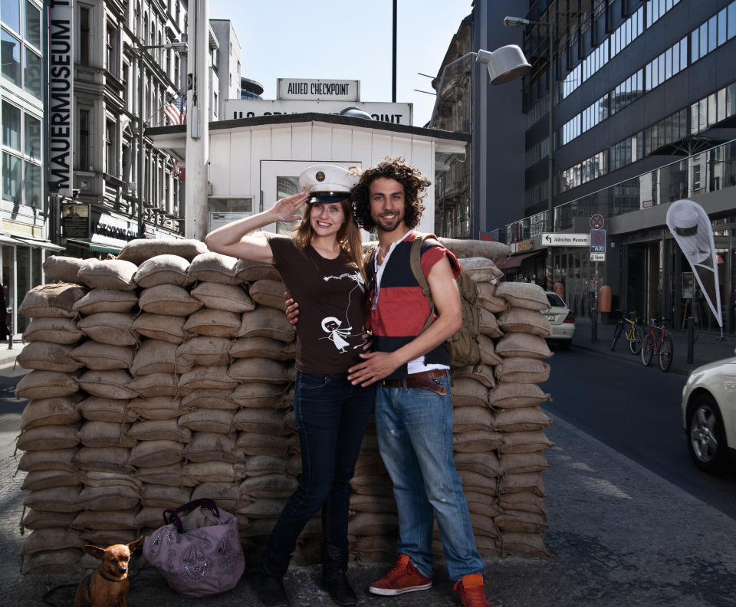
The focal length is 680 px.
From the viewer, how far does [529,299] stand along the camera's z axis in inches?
155

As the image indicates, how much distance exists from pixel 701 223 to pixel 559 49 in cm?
3459

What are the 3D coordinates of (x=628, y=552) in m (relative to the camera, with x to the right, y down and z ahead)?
(1.52, 1.46, 3.99)

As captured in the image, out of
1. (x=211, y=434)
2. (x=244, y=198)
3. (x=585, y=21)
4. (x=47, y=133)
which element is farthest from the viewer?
(x=585, y=21)

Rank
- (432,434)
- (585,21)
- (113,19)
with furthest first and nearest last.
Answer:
(585,21)
(113,19)
(432,434)

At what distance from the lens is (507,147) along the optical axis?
5475 centimetres

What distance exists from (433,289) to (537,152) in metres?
50.5

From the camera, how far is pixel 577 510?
4785 mm

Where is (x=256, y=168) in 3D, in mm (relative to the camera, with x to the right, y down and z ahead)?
(-1500, -1810, 9195)

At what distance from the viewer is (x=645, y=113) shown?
3027 cm

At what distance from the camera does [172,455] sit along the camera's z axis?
145 inches

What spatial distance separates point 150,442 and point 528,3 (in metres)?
59.9

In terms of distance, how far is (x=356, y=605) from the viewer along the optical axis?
3238mm

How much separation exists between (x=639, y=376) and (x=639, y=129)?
21423mm

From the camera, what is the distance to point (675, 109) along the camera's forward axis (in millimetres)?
27203

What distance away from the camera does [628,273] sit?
28.2 meters

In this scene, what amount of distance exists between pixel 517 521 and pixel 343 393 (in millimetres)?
1365

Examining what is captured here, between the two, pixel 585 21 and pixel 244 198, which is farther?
pixel 585 21

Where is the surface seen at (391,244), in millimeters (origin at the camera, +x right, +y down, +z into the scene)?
(115, -292, 3355)

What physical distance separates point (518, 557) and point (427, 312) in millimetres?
1599

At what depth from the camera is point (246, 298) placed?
387 cm

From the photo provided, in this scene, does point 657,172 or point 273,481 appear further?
point 657,172

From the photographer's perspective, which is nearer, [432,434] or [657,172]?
[432,434]
